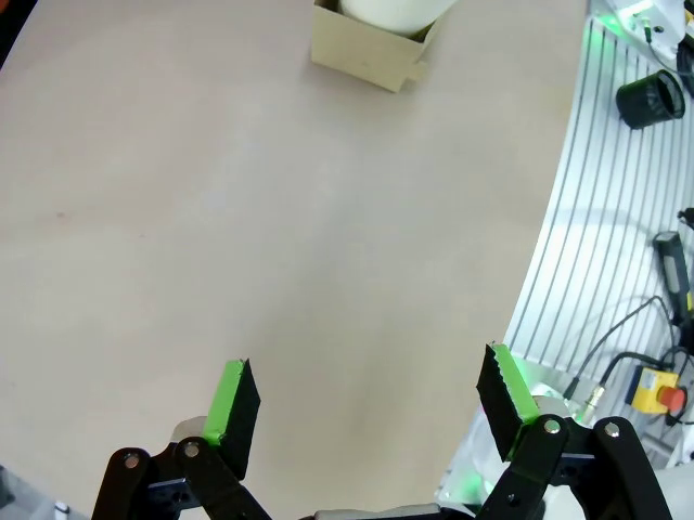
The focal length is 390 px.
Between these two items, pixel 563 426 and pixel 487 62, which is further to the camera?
pixel 487 62

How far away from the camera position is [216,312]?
324 mm

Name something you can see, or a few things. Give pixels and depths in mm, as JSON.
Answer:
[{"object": "ribbed metal strip", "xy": [618, 217], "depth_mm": 521}]

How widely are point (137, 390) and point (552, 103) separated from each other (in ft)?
1.65

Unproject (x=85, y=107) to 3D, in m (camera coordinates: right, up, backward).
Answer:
(-0.252, 0.153, -0.299)

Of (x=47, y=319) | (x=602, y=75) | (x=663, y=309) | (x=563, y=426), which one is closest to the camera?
(x=563, y=426)

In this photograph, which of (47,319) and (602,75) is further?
(602,75)

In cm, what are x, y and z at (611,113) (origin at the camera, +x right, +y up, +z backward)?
(43.4, 25.1, -50.9)

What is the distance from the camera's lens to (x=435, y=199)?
1.116ft

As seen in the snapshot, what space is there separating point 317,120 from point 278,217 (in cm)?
9.1

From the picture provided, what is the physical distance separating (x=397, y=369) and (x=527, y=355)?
0.877 feet

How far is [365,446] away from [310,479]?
6.4 cm

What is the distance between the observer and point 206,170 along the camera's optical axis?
0.32 m

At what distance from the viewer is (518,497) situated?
69 millimetres

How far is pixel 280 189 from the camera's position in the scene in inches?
12.79

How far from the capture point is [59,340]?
0.31 metres

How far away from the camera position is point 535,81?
1.135 feet

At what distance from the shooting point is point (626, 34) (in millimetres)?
489
